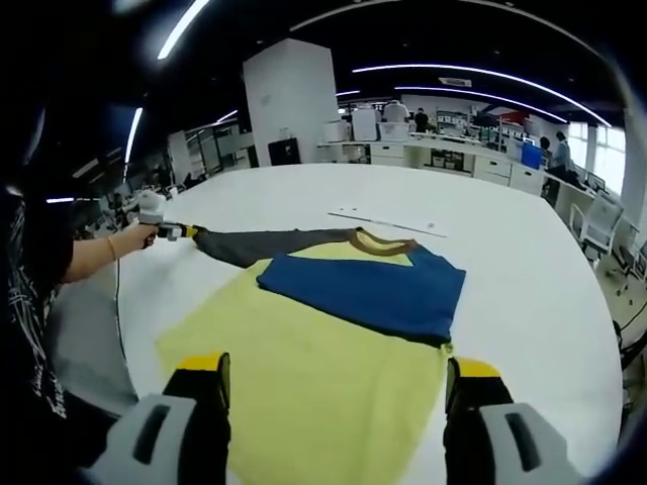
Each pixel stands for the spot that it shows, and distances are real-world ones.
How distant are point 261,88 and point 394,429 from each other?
358.1 centimetres

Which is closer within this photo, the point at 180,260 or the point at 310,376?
the point at 310,376

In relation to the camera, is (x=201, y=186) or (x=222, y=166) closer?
(x=201, y=186)

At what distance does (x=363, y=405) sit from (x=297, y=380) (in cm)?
7.5

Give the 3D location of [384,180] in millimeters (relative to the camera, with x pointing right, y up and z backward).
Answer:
(194, 300, -760)

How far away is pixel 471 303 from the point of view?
0.830ft

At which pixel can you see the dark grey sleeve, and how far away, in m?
[258,243], 0.448 m

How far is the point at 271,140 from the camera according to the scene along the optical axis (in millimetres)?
2665

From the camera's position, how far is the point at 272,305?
11.75 inches

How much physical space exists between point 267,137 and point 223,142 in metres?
3.319

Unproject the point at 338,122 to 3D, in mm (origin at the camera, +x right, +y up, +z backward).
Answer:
(54, 1646, -2200)

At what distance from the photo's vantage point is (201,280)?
14.47 inches

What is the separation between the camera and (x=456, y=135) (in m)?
3.993

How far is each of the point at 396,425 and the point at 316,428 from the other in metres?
0.075

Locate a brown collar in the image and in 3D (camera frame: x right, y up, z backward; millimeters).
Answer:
[402, 247], at (125, 22, -373)

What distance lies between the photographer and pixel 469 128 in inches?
156.30

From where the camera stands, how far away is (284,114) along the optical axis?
2423 millimetres

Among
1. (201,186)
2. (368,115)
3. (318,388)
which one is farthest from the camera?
(368,115)

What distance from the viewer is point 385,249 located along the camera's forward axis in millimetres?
377

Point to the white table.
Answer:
[526,293]
